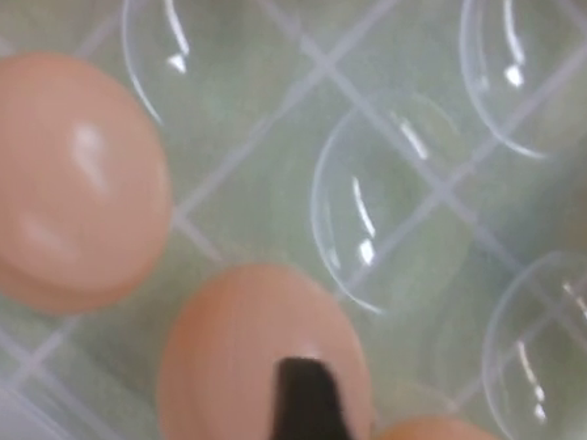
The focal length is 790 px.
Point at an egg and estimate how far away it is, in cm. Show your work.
Pixel: (53, 181)
Edges: (53, 55), (53, 312)
Apparent span = 312 - 55 = 257 px
True span: about 4.7 cm
Distance from the camera = focal length * true span / apparent span = 790 * 4.7 / 257 = 14.4 cm
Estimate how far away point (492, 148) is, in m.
0.175
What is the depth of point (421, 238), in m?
0.176
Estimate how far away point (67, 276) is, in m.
0.142
